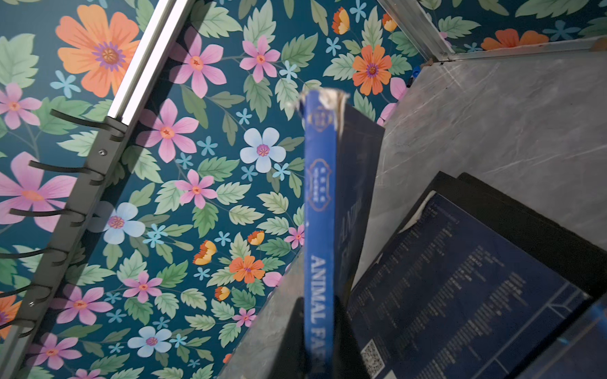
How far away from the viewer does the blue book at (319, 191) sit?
~6 centimeters
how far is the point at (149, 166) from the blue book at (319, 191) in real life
~44 centimeters
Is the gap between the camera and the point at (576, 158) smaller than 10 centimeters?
No
